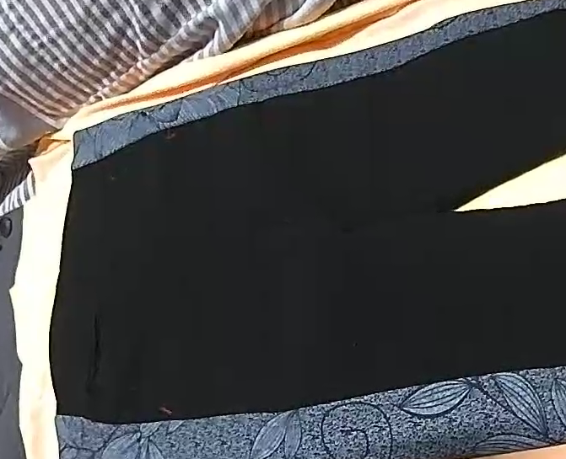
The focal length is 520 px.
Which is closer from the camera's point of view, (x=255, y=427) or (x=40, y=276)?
(x=255, y=427)

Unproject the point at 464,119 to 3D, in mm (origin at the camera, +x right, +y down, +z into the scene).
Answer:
(143, -95, 406)

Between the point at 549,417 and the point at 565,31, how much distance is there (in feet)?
1.098

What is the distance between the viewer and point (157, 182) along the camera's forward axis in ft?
1.641

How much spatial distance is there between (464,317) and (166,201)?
0.289m

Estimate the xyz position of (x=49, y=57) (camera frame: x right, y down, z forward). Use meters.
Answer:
(-0.260, -0.196, 0.510)

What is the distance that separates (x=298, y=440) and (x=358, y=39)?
1.249ft

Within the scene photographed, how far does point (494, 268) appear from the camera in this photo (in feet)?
1.134

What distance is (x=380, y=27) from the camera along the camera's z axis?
49.6cm

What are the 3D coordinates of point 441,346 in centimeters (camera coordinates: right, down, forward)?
(10.8, 8.0, 34.1)

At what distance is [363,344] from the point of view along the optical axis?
36.3 centimetres

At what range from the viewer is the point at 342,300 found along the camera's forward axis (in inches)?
15.05

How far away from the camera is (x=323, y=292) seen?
39.1cm

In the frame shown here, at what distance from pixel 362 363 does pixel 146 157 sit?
306mm

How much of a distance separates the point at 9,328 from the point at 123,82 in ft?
0.973

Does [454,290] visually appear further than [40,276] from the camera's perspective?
No

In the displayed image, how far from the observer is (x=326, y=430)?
1.155 feet

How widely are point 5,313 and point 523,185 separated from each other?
0.552 meters

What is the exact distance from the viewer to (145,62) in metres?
0.538

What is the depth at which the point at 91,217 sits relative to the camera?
51.9cm
